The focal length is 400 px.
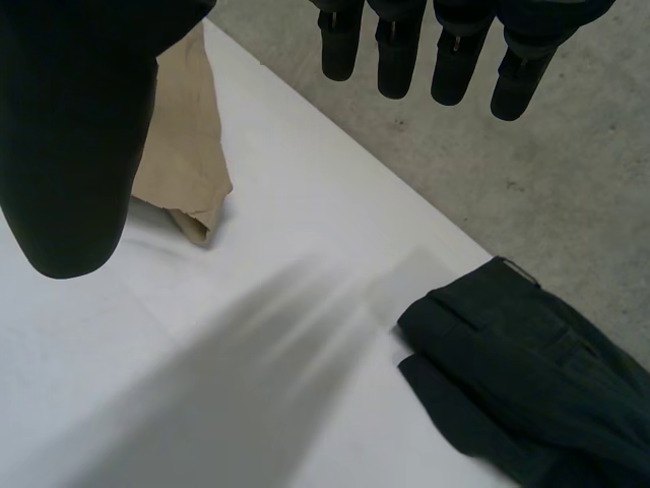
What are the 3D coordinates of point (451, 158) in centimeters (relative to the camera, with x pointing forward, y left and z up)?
(66.1, -21.5, 13.6)

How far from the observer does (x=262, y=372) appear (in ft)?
0.815

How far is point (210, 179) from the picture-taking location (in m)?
0.312

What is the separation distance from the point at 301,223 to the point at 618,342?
1.855ft

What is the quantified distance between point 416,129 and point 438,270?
11.22 inches

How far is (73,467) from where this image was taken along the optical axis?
0.534ft

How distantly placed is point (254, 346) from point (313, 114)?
53.1cm

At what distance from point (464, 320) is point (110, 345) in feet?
0.832

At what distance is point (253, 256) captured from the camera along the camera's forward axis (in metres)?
0.325

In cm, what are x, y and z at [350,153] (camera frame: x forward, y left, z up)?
(65.6, -4.8, 14.3)

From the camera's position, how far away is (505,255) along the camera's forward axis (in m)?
0.669

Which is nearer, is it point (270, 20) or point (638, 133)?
point (638, 133)

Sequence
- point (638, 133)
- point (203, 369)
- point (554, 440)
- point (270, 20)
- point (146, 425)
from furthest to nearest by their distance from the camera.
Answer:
point (270, 20) → point (638, 133) → point (554, 440) → point (203, 369) → point (146, 425)

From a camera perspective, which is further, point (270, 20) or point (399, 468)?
point (270, 20)

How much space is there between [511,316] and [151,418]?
297 millimetres

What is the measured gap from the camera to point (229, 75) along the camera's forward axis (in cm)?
61.4

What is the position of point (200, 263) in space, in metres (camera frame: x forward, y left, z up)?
(0.288, 0.087, -0.017)

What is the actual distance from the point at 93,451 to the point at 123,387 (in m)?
0.032

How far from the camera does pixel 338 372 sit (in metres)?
0.283

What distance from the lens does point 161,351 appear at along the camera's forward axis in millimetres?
222

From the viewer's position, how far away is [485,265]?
0.415 meters

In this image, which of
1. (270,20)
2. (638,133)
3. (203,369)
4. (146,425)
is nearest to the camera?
(146,425)

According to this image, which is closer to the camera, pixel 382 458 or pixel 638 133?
pixel 382 458
